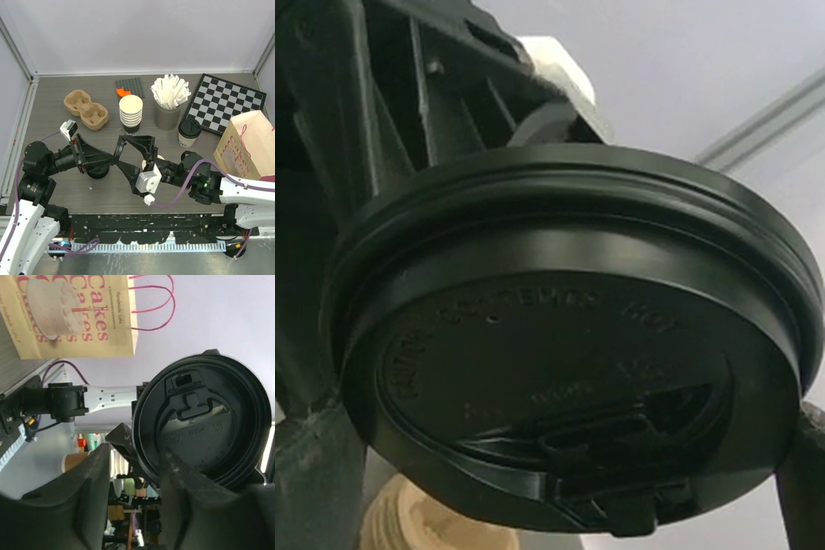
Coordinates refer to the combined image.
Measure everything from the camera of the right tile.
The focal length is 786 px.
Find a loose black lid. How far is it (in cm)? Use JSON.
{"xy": [577, 304], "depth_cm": 11.3}
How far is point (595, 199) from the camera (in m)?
0.108
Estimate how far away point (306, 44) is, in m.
0.165
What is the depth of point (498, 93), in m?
0.212
